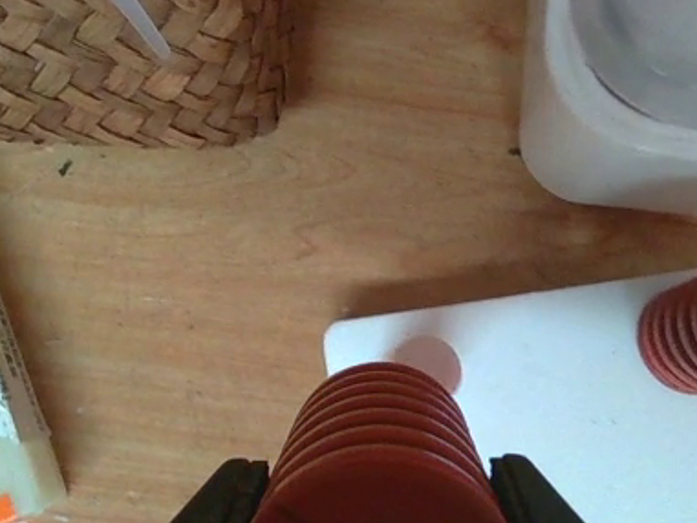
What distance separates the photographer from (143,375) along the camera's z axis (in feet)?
0.682

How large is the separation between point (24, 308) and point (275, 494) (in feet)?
0.531

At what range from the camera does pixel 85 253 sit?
0.215m

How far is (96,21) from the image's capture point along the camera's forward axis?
148mm

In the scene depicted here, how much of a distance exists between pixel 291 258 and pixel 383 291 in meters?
0.029

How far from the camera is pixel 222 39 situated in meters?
0.159

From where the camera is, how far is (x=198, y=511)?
0.076 m

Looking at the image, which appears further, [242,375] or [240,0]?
[242,375]

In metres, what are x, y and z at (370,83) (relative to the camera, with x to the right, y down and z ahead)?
(0.007, -0.057, 0.227)

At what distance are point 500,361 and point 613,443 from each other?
0.037 meters

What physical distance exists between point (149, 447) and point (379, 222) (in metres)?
0.093

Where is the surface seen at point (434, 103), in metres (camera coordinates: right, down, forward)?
(0.028, -0.051, 0.225)

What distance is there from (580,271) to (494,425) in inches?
2.23

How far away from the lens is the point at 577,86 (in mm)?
149

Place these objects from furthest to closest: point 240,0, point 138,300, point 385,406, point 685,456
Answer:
1. point 138,300
2. point 685,456
3. point 240,0
4. point 385,406

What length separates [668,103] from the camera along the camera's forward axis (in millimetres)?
143

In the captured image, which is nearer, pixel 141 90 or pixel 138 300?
pixel 141 90

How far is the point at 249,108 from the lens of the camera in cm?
19.0

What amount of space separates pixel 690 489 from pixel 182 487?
0.138 meters

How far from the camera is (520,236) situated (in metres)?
0.216

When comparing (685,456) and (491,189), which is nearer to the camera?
(685,456)

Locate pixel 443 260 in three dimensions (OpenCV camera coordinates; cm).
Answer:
(2.9, 0.0, 21.5)

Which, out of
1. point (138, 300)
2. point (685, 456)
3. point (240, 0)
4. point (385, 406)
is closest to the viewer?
point (385, 406)
